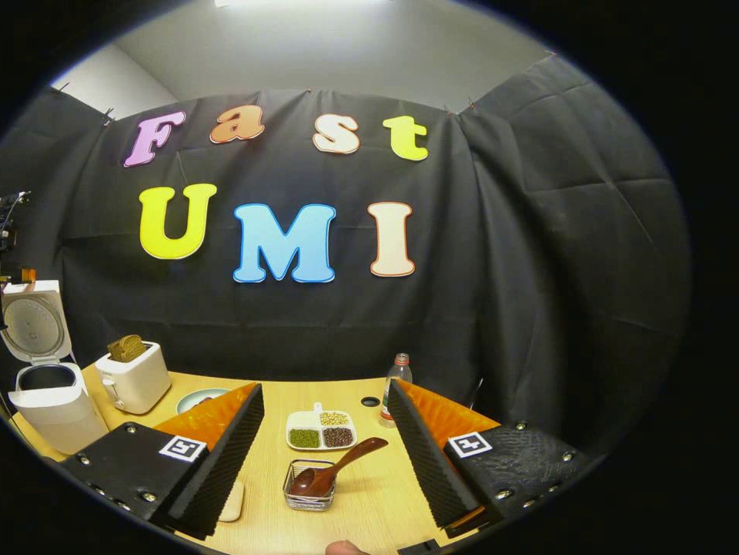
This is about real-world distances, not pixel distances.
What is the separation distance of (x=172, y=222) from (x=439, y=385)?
1210 millimetres

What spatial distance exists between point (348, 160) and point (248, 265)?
59.5cm

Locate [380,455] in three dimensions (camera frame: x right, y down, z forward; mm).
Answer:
(46, 408, 382)

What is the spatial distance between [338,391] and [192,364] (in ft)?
1.86

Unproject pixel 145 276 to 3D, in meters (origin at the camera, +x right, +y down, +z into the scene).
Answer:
(-0.810, -0.009, 0.632)

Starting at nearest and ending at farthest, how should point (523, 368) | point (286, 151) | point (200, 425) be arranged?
1. point (200, 425)
2. point (523, 368)
3. point (286, 151)

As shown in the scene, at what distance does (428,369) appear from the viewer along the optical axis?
0.88 meters

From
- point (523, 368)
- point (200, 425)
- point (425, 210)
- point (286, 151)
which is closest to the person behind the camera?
point (200, 425)

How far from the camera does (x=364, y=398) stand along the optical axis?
62.1cm

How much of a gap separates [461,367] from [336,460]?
60.5cm

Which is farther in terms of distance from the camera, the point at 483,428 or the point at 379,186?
the point at 379,186

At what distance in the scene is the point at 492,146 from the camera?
2.963 feet

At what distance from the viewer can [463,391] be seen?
78.2 cm

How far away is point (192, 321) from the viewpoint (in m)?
0.70

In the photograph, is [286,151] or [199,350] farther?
[286,151]

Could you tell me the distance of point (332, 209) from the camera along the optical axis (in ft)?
2.81

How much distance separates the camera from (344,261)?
0.87 meters

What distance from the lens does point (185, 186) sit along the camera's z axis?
677mm

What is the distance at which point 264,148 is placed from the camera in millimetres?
779

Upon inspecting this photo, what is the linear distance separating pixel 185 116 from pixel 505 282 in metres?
1.52

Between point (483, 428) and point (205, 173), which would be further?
point (205, 173)

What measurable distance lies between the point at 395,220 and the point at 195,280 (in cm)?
77.2

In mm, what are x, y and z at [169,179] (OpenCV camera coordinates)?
(-737, -444, 646)
